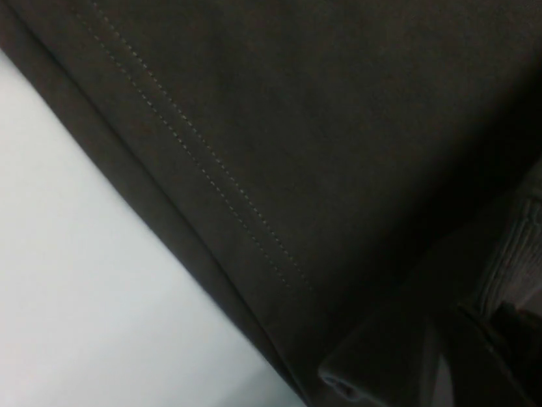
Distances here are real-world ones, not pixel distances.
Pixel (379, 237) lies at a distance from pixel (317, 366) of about 5.1 centimetres.
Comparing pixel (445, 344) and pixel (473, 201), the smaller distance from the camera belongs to pixel (445, 344).
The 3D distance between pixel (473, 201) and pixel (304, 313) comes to 7.0 centimetres.
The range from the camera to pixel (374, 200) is 20.4 centimetres.
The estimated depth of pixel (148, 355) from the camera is 20.7 centimetres.
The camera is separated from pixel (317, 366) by 20.9 centimetres.
